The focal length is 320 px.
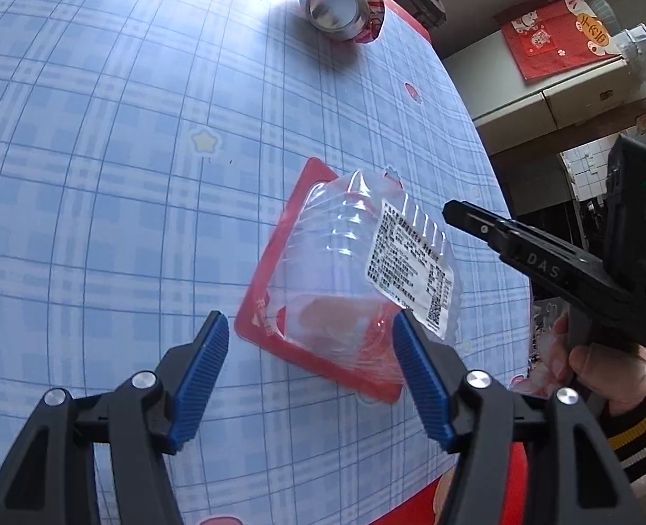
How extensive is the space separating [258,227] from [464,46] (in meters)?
1.99

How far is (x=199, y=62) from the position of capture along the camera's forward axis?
159 millimetres

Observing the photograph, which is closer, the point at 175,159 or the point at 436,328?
the point at 175,159

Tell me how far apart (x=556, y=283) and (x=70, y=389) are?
0.759ft

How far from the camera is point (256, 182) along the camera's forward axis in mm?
175

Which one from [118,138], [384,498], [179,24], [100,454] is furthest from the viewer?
[384,498]

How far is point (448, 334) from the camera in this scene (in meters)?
0.18

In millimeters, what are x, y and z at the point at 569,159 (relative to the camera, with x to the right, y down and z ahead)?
(2851, -1103, 2778)

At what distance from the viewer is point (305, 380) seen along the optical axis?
6.80 inches

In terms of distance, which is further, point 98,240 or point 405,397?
point 405,397

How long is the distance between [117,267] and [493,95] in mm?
1694

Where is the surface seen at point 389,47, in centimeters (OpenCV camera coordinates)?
(8.4, -26.0, 32.8)

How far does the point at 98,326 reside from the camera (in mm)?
109

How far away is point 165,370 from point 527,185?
3584 millimetres

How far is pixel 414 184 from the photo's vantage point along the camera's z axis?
0.942 feet

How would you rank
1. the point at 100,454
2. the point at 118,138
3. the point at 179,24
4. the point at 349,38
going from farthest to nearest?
1. the point at 349,38
2. the point at 179,24
3. the point at 118,138
4. the point at 100,454

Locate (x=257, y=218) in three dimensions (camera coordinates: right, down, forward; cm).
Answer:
(-3.5, -2.3, 17.1)

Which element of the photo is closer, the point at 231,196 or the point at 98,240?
the point at 98,240

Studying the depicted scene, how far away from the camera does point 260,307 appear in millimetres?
163

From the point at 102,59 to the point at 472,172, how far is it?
16.05 inches

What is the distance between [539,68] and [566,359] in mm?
1560

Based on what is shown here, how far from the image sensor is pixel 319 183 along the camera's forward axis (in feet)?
0.68

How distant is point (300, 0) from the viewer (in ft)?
0.71
